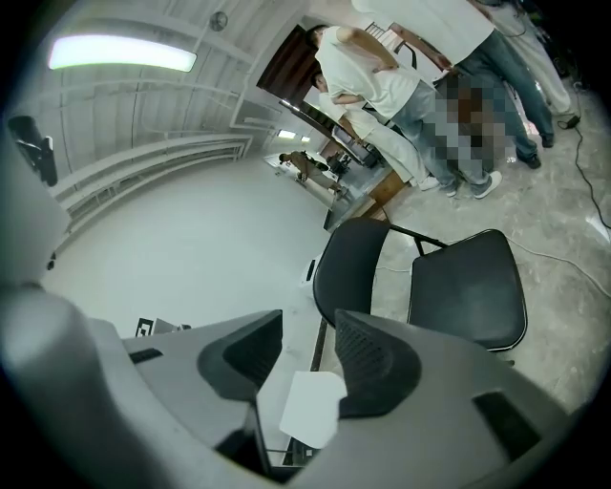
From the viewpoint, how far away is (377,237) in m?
0.51

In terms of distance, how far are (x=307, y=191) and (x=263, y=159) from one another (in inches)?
54.29

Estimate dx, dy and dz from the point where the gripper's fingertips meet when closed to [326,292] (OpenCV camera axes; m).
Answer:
(0.068, 0.098, 0.298)

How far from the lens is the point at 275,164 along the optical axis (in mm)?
3270

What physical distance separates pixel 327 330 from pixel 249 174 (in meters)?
2.76

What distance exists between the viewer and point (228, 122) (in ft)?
6.23

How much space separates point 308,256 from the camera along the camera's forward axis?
1.96 meters

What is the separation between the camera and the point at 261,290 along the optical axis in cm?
130.7

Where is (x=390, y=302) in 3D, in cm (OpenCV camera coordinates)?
(65.2, 47.1, 96.7)

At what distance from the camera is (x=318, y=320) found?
142.6 centimetres

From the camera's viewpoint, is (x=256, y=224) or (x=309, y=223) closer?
(x=256, y=224)

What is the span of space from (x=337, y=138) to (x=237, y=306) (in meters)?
3.20

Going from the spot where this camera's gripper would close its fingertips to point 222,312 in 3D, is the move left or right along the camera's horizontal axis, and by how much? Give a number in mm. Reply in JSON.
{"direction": "left", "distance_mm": 660}

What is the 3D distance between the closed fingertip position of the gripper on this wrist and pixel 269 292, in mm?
1364

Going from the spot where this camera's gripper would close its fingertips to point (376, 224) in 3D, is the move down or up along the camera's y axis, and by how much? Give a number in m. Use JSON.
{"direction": "up", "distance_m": 0.117}

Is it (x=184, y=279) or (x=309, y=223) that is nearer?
(x=184, y=279)

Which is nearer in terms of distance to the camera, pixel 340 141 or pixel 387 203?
pixel 387 203

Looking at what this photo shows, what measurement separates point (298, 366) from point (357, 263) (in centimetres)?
118.0

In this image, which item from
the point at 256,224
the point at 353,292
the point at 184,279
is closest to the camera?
the point at 353,292

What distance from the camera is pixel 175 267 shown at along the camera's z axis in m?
0.96

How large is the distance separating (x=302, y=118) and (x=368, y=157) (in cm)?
206.5

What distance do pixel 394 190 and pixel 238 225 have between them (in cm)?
209.6

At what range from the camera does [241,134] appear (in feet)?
6.97

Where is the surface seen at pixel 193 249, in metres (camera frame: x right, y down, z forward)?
(-1.056, 0.082, 1.154)

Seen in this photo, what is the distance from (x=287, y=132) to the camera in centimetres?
358.6

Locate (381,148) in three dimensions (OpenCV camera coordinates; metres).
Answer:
(0.740, -0.908, 1.182)

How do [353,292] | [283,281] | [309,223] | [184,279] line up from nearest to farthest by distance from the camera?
[353,292]
[184,279]
[283,281]
[309,223]
